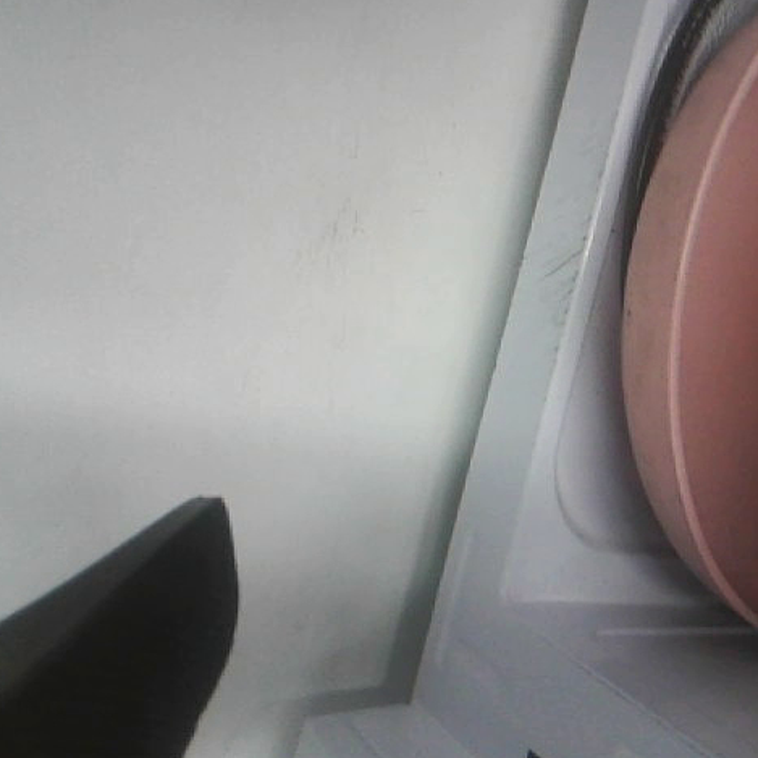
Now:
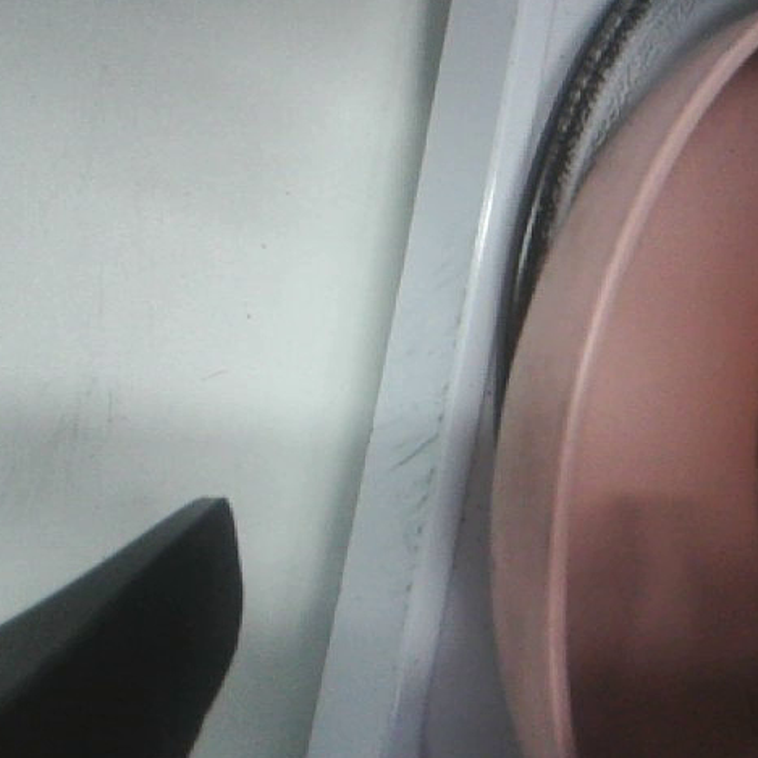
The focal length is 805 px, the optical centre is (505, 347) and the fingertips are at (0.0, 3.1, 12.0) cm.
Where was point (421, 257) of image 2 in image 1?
[568, 134]
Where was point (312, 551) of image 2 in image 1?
[474, 333]
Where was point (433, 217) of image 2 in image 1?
[580, 106]
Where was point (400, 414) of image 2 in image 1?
[549, 241]
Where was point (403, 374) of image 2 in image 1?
[552, 215]
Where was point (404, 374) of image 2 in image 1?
[553, 215]
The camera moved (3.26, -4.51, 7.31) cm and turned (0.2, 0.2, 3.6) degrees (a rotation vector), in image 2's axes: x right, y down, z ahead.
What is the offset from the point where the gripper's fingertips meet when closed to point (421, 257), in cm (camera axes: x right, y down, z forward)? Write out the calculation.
In image 1: (568, 134)
Lens distortion: small
With the camera's turn undone = (568, 134) rotated by (-0.2, -0.2, -3.6) degrees = (552, 134)
Disparity in x = 552 - 421 = 131 px
Pixels from centre = 552 - 505 = 47 px
Depth = (focal length * move right - pixels from centre * move ahead) / disparity = (805 * 3.26 - 47 * 7.31) / 131 = (2624.3 - 343.57) / 131 = 2280.73 / 131 = 17.4 cm
Right of the camera = (x - centre x) * depth / focal length = (421 - 505) * 17.4 / 805 = -1.8 cm
Down from the camera = (y - centre y) * depth / focal length = (257 - 347) * 17.4 / 805 = -1.9 cm
Offset = (right, down, depth) - fingertips = (-1.8, -1.9, 17.4) - (0.0, 3.1, 12.0) = (-1.8, -5.0, 5.4) cm
Between the fingers? no
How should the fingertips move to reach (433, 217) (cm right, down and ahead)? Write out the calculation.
In image 1: (580, 106)
Lens distortion: small
With the camera's turn undone = (580, 106) rotated by (-0.2, -0.2, -3.6) degrees = (562, 105)
Disparity in x = 562 - 433 = 129 px
Pixels from centre = 562 - 505 = 57 px
Depth = (focal length * move right - pixels from centre * move ahead) / disparity = (805 * 3.26 - 57 * 7.31) / 129 = (2624.3 - 416.67) / 129 = 2207.63 / 129 = 17.1 cm
Right of the camera = (x - centre x) * depth / focal length = (433 - 505) * 17.1 / 805 = -1.5 cm
Down from the camera = (y - centre y) * depth / focal length = (217 - 347) * 17.1 / 805 = -2.8 cm
Offset = (right, down, depth) - fingertips = (-1.5, -2.8, 17.1) - (0.0, 3.1, 12.0) = (-1.5, -5.9, 5.1) cm
Between the fingers? no
